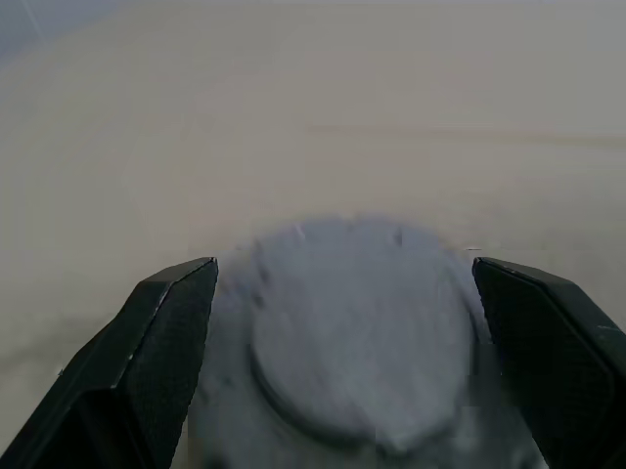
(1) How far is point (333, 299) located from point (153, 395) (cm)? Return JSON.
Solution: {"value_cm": 4.6}
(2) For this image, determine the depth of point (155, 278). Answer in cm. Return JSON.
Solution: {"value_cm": 7.7}
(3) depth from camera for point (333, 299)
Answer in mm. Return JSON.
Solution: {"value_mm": 97}
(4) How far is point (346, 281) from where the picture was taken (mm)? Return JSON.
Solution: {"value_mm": 101}
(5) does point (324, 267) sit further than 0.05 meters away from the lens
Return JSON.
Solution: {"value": true}
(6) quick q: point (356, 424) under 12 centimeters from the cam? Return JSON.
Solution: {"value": true}
